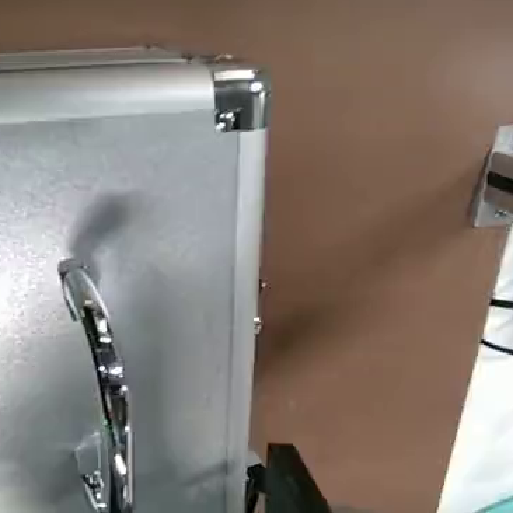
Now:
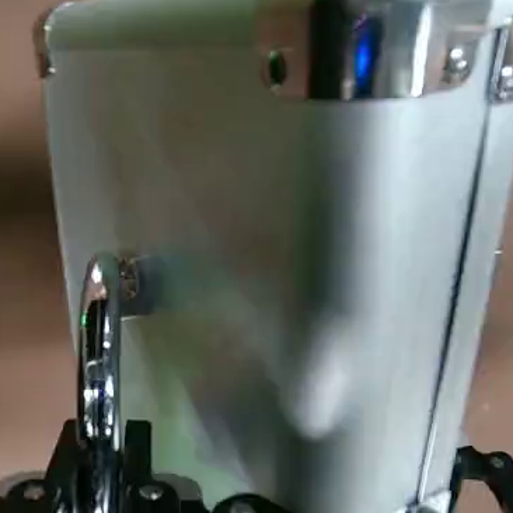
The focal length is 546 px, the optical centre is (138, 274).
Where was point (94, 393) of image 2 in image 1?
moved
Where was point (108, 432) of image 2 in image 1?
moved
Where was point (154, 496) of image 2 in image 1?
on the gripper
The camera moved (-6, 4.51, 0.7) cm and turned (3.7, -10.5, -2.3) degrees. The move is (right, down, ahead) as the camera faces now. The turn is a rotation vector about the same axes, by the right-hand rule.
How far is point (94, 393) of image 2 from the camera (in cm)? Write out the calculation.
Same point in image 1: it moved, so can't triangulate
Depth by eye ≈ 12.7 cm
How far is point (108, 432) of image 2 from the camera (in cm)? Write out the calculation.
Same point in image 1: it moved, so can't triangulate
Depth by eye ≈ 12.7 cm
